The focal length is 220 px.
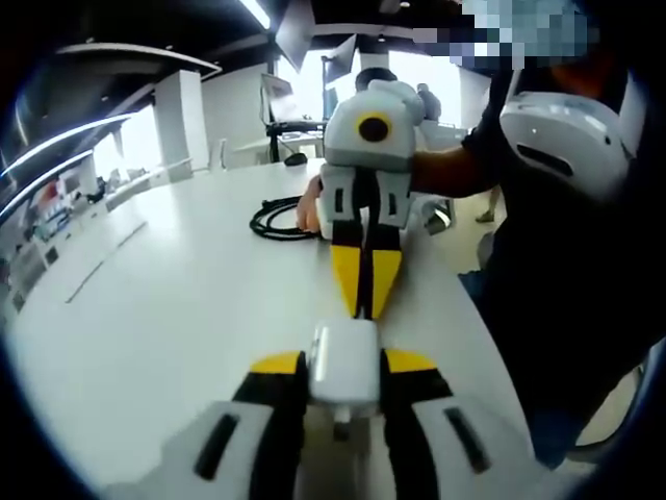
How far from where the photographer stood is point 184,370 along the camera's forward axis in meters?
0.11

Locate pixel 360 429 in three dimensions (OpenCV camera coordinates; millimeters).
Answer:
(12, 96, 89)

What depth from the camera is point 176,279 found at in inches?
7.92

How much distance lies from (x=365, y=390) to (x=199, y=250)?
0.890ft

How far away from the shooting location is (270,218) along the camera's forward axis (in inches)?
12.18

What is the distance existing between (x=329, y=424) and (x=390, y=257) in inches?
4.89

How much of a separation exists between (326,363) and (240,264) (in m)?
0.17

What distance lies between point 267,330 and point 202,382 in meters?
0.07

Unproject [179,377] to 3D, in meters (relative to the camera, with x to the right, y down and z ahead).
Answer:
(-0.114, 0.091, 0.107)

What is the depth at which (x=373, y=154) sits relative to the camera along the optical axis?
0.16 m

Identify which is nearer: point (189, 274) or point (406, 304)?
point (406, 304)

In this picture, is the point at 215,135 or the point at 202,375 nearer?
the point at 202,375

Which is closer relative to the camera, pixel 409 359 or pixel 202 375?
pixel 409 359

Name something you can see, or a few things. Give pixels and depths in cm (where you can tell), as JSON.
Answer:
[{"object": "white table", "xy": [177, 313], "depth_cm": 16.0}, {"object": "monitor", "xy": [279, 99], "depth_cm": 77.3}, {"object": "black cable", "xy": [276, 221]}, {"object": "white charger adapter", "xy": [344, 367], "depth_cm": 8.4}, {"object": "person", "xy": [583, 260]}]

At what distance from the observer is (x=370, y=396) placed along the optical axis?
7.2 centimetres

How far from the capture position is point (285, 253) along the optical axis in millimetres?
237

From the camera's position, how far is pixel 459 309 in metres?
0.16

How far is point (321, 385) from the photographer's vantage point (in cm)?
7.7
